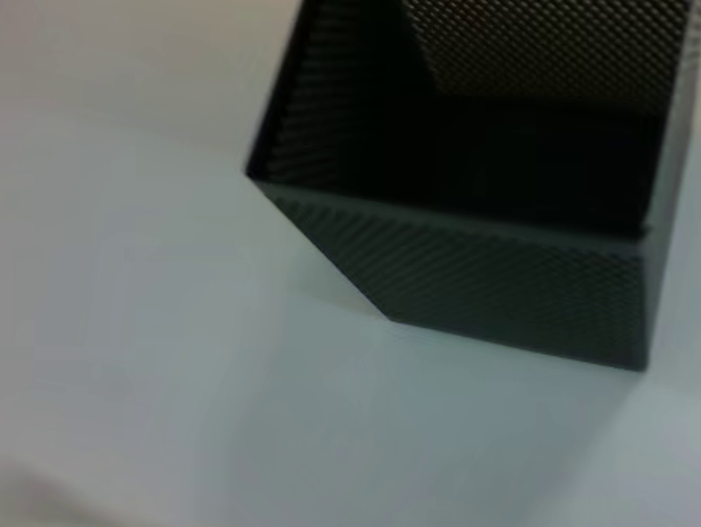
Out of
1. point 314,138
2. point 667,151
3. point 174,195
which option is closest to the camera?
point 667,151

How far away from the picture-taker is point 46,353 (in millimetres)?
303

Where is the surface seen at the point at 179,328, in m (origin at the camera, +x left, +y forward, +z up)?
(0.052, 0.291, -0.020)

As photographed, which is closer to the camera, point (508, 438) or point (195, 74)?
point (508, 438)

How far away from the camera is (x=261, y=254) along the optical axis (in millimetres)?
290

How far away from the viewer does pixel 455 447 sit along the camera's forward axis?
0.836 ft

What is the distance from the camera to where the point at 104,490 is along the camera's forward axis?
11.10 inches

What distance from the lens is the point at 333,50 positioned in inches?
7.82

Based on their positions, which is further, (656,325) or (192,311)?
(192,311)

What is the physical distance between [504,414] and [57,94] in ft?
0.634

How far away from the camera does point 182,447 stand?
279 mm

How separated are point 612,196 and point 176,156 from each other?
0.455ft

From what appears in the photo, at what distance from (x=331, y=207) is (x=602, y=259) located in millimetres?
49

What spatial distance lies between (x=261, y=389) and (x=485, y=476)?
6.8cm

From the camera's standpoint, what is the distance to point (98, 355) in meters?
0.297

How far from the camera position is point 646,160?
26.0cm

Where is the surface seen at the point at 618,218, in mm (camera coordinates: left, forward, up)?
(-72, 259, 12)

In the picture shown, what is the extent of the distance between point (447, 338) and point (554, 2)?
0.311ft

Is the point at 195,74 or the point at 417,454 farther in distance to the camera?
the point at 195,74

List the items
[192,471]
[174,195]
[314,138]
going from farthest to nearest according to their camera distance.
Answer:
[174,195] > [192,471] > [314,138]

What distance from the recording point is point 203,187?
30.5cm

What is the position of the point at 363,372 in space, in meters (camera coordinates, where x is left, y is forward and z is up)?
(-0.003, 0.269, -0.031)

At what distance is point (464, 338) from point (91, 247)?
12.8cm
